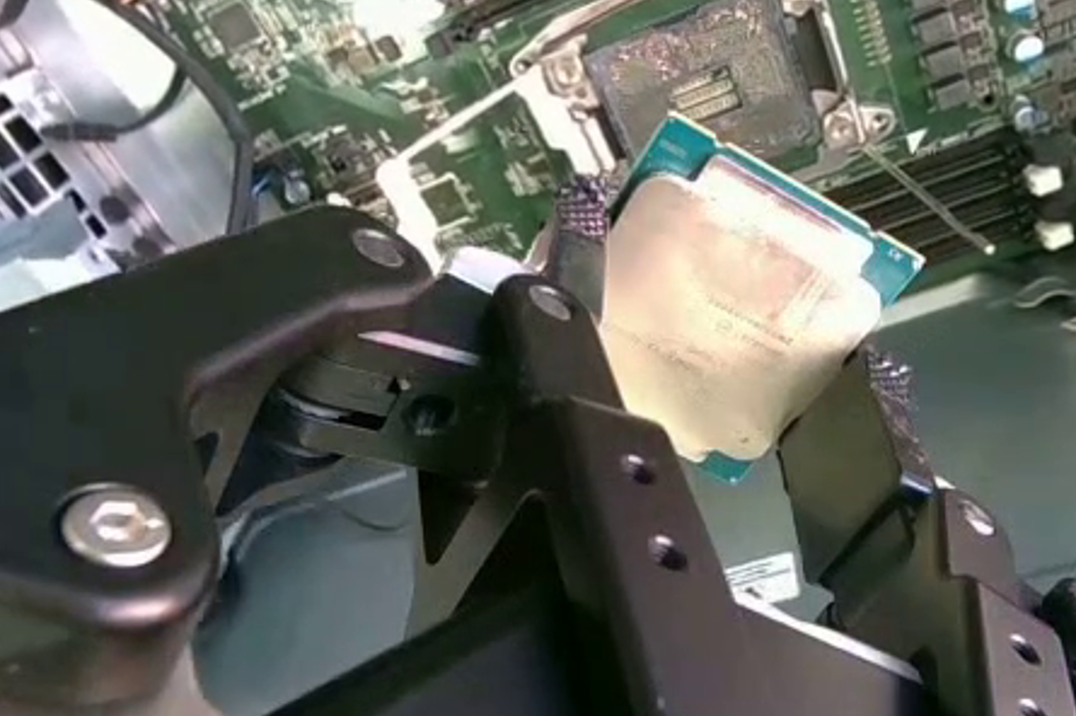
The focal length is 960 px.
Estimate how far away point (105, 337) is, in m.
0.074
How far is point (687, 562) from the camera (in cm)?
7.9
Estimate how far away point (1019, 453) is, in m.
0.258
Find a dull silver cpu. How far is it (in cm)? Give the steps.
Location: (745, 305)
Edge pixels: (605, 238), (833, 374)
Apparent size = sqrt((833 - 605)**2 + (374 - 238)**2) = 265 px
Actual size ~ 4.2 cm
Distance = focal length * actual size / apparent size = 960 * 4.2 / 265 = 15.2 cm
